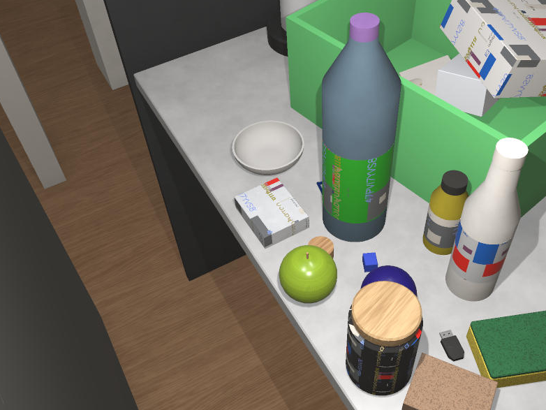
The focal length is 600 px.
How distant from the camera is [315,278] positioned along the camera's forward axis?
0.713 metres

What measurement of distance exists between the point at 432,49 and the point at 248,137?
1.310 ft

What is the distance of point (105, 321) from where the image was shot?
5.042 feet

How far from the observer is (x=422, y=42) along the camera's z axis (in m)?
1.104

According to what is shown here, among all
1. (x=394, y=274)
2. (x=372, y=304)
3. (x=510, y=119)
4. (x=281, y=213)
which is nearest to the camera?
(x=372, y=304)

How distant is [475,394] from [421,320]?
0.110 meters

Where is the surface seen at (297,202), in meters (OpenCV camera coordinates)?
(0.035, -0.003, 0.838)

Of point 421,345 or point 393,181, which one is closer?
point 421,345

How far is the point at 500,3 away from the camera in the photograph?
0.808 meters

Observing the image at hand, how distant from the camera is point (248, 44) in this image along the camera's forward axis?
114.6 centimetres

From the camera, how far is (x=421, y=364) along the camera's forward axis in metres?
0.666

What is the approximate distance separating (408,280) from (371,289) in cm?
10.0

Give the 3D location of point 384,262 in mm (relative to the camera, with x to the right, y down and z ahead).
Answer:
(147, 75, 793)

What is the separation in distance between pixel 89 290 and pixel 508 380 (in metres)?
1.206

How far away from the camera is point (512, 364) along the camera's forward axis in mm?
652

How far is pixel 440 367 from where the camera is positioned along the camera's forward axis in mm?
662

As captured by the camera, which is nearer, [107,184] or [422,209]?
[422,209]
